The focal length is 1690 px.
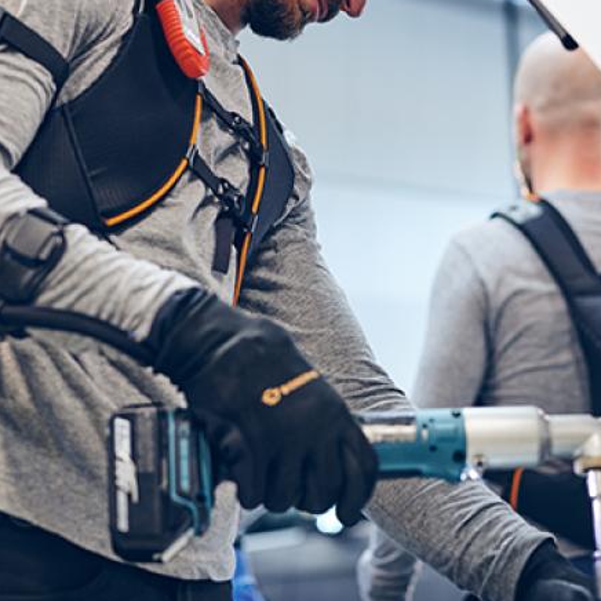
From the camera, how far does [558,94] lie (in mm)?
3143

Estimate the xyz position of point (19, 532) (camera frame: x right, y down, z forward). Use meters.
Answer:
(-0.28, 0.23, 1.67)

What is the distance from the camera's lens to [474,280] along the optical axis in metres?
2.92

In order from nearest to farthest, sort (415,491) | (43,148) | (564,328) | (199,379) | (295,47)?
(199,379) → (43,148) → (415,491) → (564,328) → (295,47)

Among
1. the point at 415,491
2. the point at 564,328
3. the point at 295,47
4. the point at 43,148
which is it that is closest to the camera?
the point at 43,148

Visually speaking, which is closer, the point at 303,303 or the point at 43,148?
the point at 43,148

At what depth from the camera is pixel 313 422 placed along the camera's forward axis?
1.44 meters

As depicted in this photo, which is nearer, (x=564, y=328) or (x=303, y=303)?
(x=303, y=303)

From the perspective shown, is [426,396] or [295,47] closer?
[426,396]

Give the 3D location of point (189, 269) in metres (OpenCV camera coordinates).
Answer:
(-0.12, -0.03, 1.82)

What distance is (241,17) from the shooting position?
208 centimetres

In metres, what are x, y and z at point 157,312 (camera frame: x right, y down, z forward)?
(-0.12, 0.01, 1.47)

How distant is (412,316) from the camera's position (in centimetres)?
1191

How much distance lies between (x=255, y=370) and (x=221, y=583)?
519 mm

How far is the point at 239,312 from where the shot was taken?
150cm

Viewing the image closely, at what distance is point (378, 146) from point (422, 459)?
10.2 m

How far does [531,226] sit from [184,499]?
1.62 meters

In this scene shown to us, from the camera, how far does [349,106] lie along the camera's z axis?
11526 millimetres

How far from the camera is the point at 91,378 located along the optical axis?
1734 millimetres

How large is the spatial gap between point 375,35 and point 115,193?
401 inches

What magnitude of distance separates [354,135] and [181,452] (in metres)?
10.2

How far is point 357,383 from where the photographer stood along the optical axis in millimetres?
2149

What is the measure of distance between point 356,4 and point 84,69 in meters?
0.43
